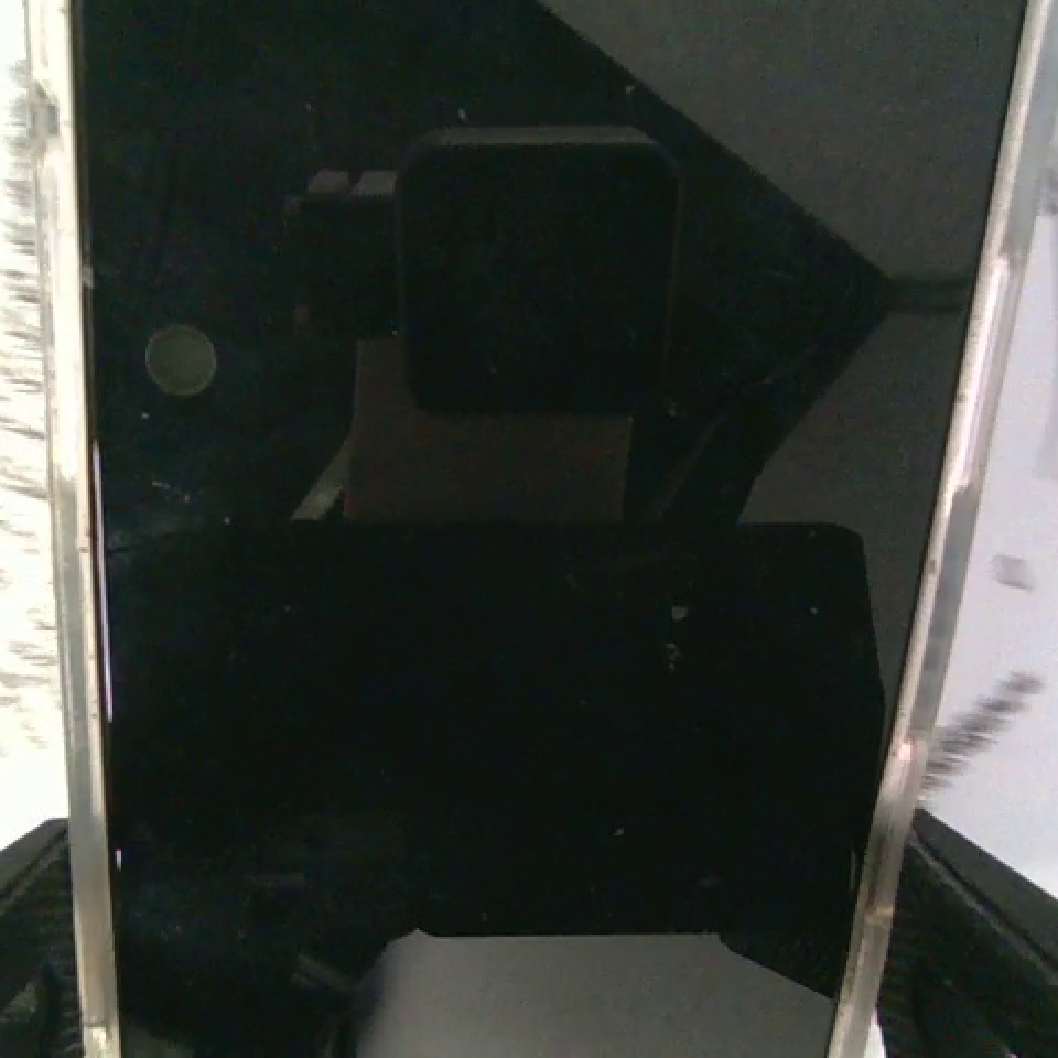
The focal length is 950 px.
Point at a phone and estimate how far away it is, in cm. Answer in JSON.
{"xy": [523, 380], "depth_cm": 7.6}
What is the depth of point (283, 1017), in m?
0.088
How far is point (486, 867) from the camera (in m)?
0.085
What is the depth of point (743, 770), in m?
0.083
